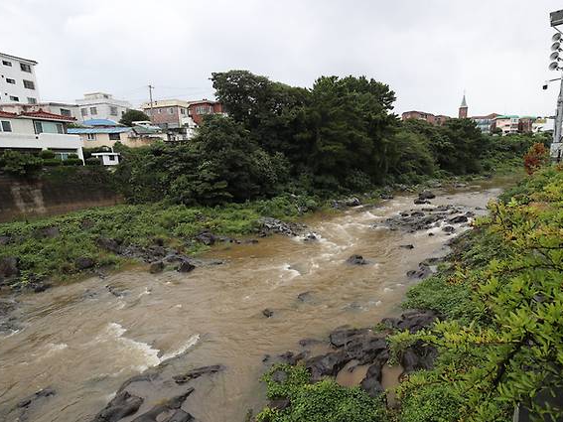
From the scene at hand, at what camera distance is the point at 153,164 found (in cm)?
2557

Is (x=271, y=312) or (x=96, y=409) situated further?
(x=271, y=312)

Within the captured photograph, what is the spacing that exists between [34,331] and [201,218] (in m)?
10.9

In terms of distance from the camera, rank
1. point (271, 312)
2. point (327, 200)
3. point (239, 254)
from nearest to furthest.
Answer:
1. point (271, 312)
2. point (239, 254)
3. point (327, 200)

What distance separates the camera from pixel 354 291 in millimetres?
11422

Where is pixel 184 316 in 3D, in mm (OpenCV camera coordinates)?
(-3065, 3334, 10843)

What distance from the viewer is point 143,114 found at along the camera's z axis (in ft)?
157

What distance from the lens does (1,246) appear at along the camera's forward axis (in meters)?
16.2

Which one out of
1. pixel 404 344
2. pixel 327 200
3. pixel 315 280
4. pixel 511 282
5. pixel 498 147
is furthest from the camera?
pixel 498 147

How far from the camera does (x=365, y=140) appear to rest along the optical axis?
3033 cm

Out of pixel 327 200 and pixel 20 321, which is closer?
pixel 20 321

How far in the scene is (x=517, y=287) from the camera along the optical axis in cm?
209

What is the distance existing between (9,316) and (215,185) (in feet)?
42.7

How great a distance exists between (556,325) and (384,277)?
1122cm

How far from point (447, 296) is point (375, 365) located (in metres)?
3.19

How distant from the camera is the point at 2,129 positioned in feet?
75.7

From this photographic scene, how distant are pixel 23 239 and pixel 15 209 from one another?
4.64 meters

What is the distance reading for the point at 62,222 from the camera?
19117 millimetres

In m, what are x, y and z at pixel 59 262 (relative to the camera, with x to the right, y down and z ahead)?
(-9.74, 2.26, 15.32)

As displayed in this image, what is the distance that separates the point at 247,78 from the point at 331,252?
59.0ft

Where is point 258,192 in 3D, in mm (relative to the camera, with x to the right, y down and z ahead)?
(-1661, -1413, 25170)

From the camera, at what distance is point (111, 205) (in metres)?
24.4

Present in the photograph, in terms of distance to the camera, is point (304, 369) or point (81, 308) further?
point (81, 308)
